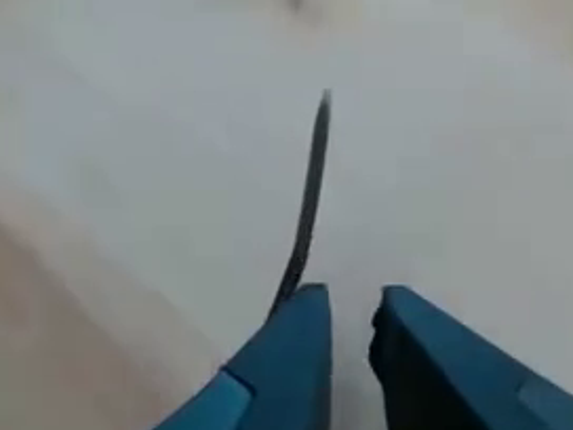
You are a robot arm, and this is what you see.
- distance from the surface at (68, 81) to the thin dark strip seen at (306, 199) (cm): 6
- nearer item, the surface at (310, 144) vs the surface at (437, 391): surface at (437, 391)
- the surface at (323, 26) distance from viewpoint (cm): 15
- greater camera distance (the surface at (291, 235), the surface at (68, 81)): surface at (68, 81)
